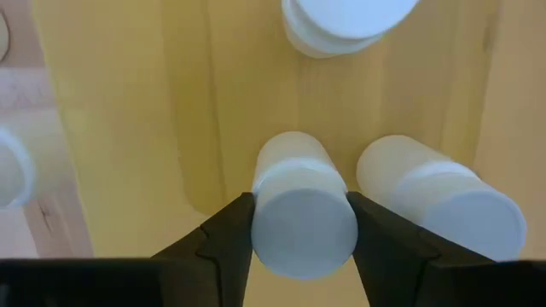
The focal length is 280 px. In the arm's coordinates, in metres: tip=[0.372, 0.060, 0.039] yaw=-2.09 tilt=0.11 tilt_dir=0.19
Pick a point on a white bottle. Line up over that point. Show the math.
White bottle: pixel (333, 26)
Where the gripper would land: (301, 203)
Gap right in the picture ≈ 0.006 m
Gap up in the picture ≈ 0.060 m
Picture right, in the arm's axes = (cos(yaw), sin(yaw)) = (cos(-2.09), sin(-2.09)) = (-0.496, -0.868)
Picture up, in the arm's axes = (-sin(yaw), cos(yaw)) = (0.868, -0.496)
Move = gap right · picture right + gap up · picture up = 0.006 · (-0.496, -0.868) + 0.060 · (0.868, -0.496) = (0.049, -0.035) m
New position = tip + move = (0.372, 0.060) + (0.049, -0.035) = (0.421, 0.025) m
Distance to move = √(0.049² + (-0.035)²) = 0.060 m
Lined up to begin with (within 0.02 m)? 0.060 ≥ 0.02, so no
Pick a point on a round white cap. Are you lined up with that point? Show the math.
Round white cap: pixel (353, 20)
Where the gripper would land: (301, 203)
Gap right in the picture ≈ 0.011 m
Gap up in the picture ≈ 0.062 m
Picture right, in the arm's axes = (cos(yaw), sin(yaw)) = (cos(-2.09), sin(-2.09)) = (-0.496, -0.868)
Picture up, in the arm's axes = (-sin(yaw), cos(yaw)) = (0.868, -0.496)
Move = gap right · picture right + gap up · picture up = 0.011 · (-0.496, -0.868) + 0.062 · (0.868, -0.496) = (0.048, -0.040) m
New position = tip + move = (0.372, 0.060) + (0.048, -0.040) = (0.420, 0.020) m
Distance to move = √(0.048² + (-0.040)²) = 0.062 m
Lined up (within 0.02 m)? 0.062 ≥ 0.02, so no
